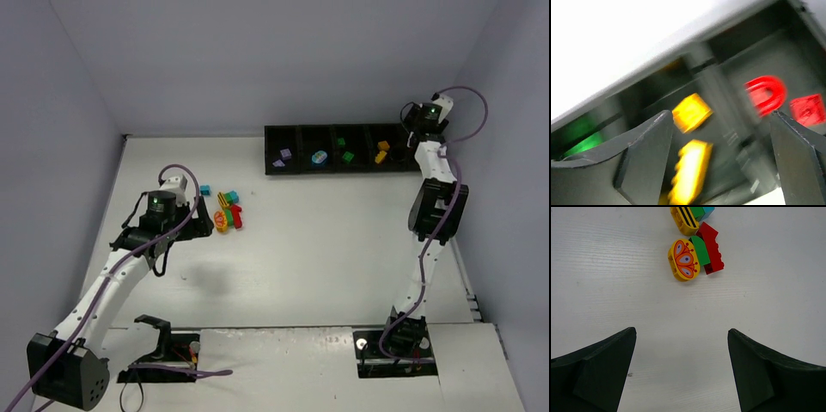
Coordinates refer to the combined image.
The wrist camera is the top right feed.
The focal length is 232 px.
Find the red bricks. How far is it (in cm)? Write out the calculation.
Location: (764, 94)
Opposite edges: (751, 101), (784, 85)
Apparent span = sqrt((784 - 751)^2 + (101 - 85)^2) = 37 px
Actual span ≈ 4.5 cm
Depth = focal length * actual span / apparent span = 232 * 4.5 / 37 = 28.2 cm
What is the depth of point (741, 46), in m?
0.299
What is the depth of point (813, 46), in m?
0.240
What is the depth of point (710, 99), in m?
0.226
